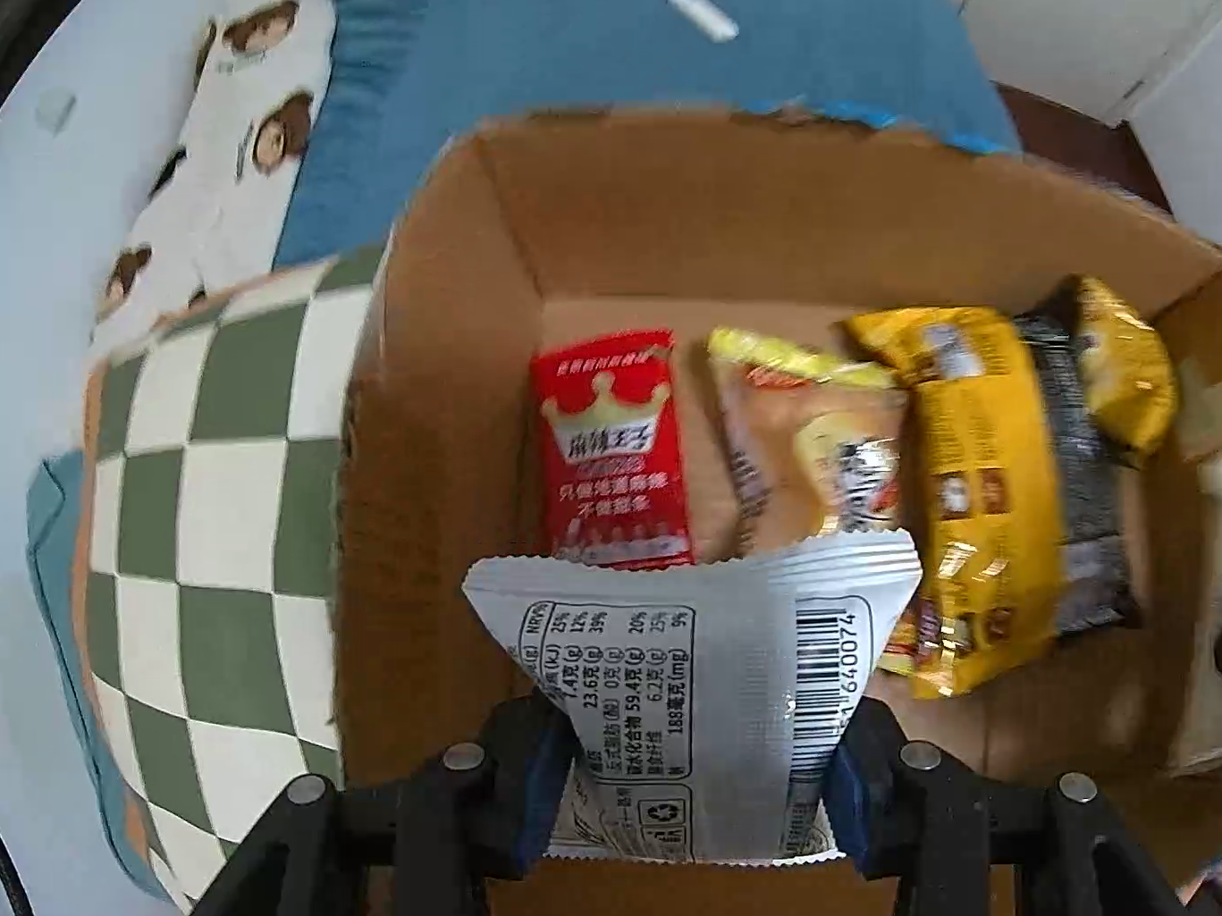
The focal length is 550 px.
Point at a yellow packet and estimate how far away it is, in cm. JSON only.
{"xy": [992, 584], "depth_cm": 17.3}
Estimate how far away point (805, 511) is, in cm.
17.3
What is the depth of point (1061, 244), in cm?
15.8
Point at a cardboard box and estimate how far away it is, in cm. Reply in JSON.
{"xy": [555, 228], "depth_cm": 17.3}
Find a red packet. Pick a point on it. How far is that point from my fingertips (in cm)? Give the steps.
Where the fingertips would meet: at (685, 655), depth ≈ 13.1 cm
Red packet: at (615, 494), depth ≈ 19.6 cm
Forward = object depth − fingertip depth = 19.6 − 13.1 = 6.5 cm
Right of the fingertips ≈ -2.5 cm
Down from the fingertips ≈ -4.1 cm
Straight-line distance = √(forward² + right² + down²) = √(6.5² + (-2.5)² + (-4.1)²) = 8.1 cm
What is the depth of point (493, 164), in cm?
13.8
